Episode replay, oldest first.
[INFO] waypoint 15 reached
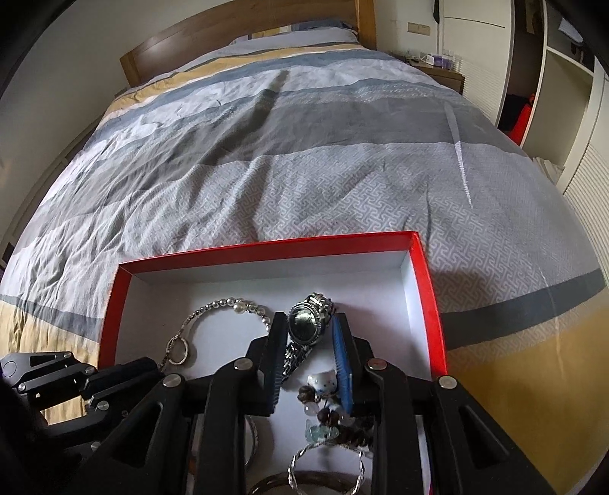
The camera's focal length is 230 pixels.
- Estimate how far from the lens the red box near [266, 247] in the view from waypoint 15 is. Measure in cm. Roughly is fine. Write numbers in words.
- Twelve centimetres.
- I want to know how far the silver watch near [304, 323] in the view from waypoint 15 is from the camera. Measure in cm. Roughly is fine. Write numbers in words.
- Twelve centimetres.
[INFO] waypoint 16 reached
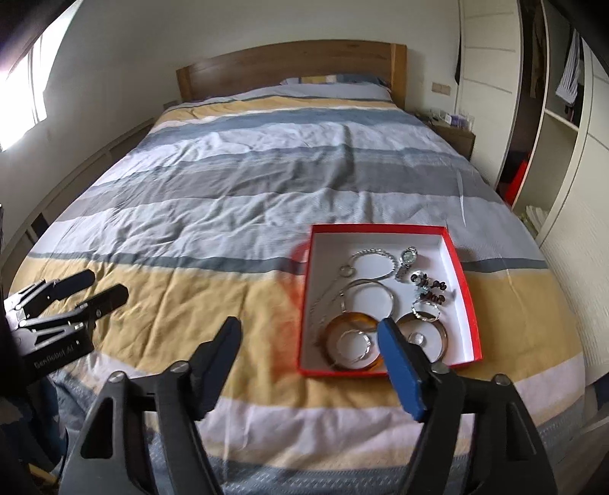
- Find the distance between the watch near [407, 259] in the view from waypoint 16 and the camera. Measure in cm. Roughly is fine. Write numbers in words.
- Thirty-two centimetres.
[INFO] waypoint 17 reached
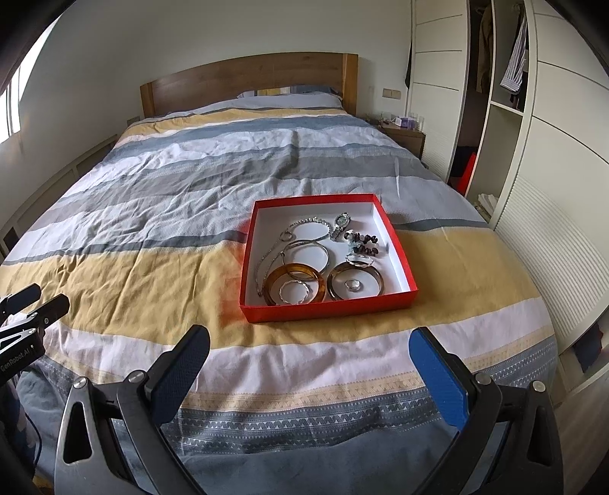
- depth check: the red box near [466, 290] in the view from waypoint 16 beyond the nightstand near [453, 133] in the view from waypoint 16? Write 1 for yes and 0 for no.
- 0
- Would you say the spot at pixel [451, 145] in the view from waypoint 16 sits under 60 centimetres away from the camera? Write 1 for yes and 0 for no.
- 0
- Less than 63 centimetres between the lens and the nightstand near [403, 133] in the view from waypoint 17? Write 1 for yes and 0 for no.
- 0
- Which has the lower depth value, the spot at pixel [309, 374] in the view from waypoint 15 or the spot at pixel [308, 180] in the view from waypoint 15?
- The spot at pixel [309, 374] in the view from waypoint 15.
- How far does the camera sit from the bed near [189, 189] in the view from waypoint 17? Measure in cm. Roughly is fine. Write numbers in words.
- Fifty centimetres.
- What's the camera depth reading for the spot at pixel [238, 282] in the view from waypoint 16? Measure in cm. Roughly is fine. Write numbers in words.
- Thirty-two centimetres.
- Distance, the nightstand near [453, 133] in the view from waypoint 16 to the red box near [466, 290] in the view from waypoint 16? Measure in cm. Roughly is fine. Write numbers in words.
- One hundred sixty-one centimetres.
